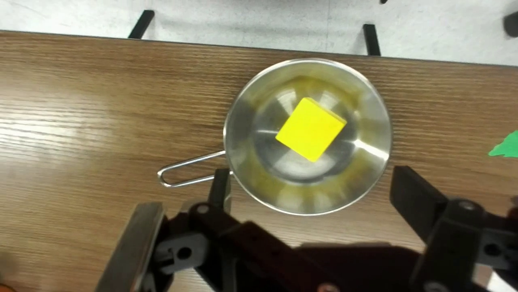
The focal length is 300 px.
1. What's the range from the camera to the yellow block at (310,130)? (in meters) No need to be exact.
0.24 m.
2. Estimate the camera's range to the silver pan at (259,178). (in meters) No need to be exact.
I'd estimate 0.28 m.
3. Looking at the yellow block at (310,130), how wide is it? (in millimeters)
Looks like 41 mm.
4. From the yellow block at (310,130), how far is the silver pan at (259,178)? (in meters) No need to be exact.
Approximately 0.07 m.
